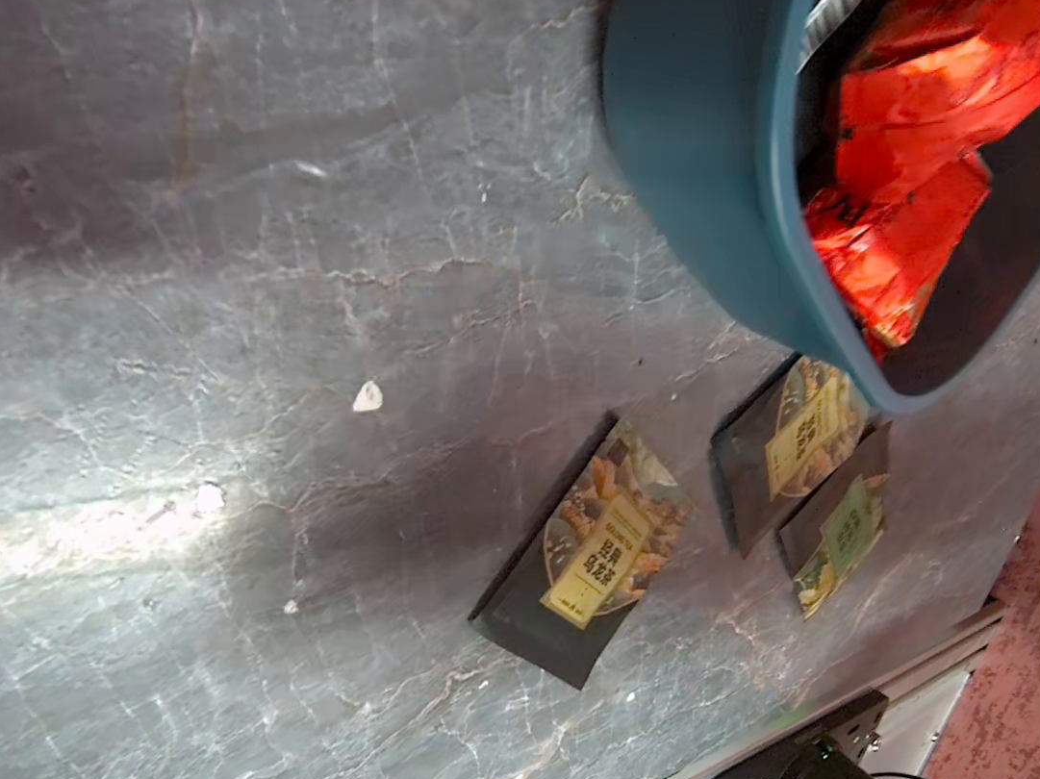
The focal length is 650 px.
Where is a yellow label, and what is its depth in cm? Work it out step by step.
Pixel: (602, 561)
Endpoints: (564, 617), (637, 510)
Apparent size = sqrt((637 - 564)^2 + (617 - 510)^2) = 130 px
True size ≈ 4.9 cm
Distance = focal length * true size / apparent size = 650 * 4.9 / 130 = 24.5 cm
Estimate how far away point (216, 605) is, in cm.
18.0
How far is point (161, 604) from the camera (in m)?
0.171
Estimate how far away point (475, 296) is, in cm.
18.2
